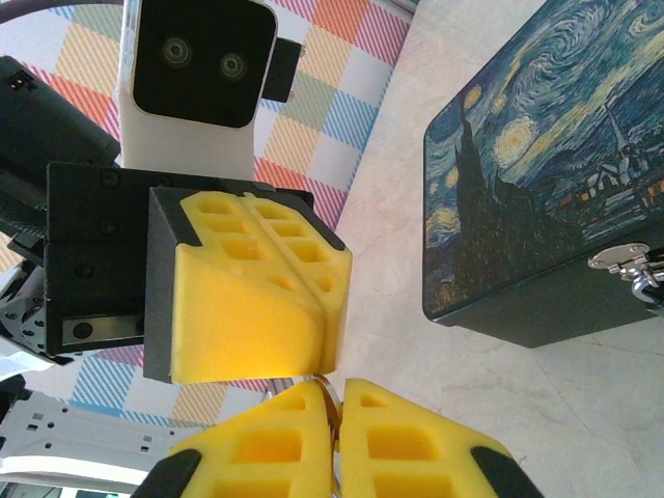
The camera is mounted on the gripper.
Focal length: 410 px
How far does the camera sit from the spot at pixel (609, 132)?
Estimated at 17.9 cm.
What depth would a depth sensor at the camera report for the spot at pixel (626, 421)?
The depth is 21.5 cm.
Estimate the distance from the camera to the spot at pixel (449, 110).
Roughly 31.8 cm.
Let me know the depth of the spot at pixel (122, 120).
That's 12.8 cm.
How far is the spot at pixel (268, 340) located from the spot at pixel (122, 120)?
My estimate is 8.8 cm.
